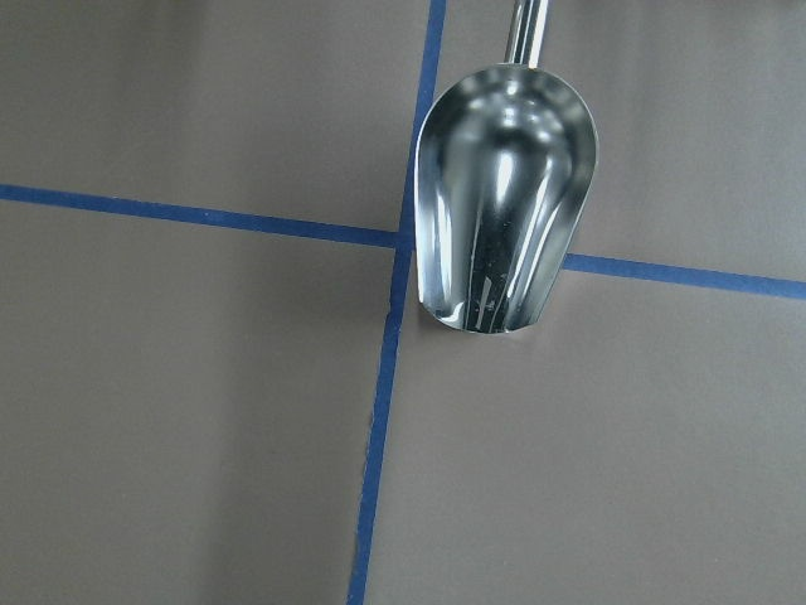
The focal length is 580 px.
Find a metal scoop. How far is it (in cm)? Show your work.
Location: (508, 139)
Opposite edges: (416, 166), (593, 166)
Span in the image = 593 − 416 = 177 px
Real span ≈ 9.6 cm
Distance = focal length × real span ÷ span in the image = 580 × 9.6 ÷ 177 = 31.5 cm
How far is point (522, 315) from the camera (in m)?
0.33
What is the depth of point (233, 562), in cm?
35.6
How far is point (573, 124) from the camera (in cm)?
31.2
